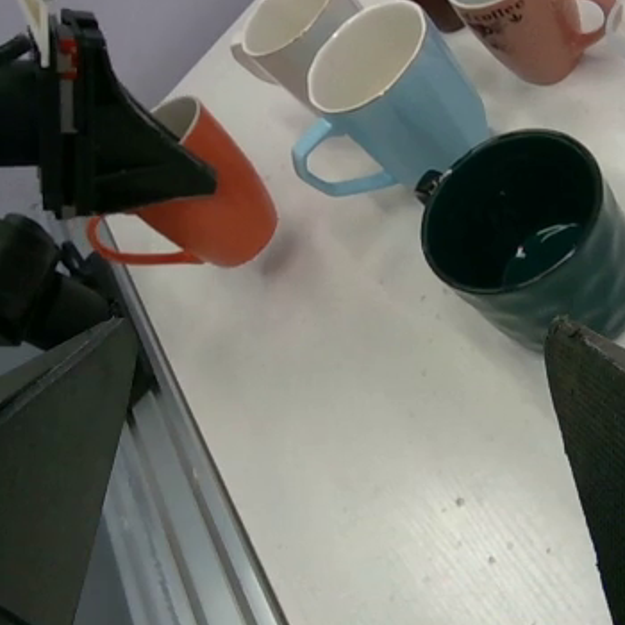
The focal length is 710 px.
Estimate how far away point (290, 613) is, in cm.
37.6
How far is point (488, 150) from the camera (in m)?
0.35
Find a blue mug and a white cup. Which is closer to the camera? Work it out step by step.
Blue mug: pixel (390, 88), depth ≈ 37.4 cm
White cup: pixel (302, 11), depth ≈ 49.6 cm
Depths: 37.4 < 49.6
Closer: blue mug
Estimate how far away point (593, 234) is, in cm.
29.1
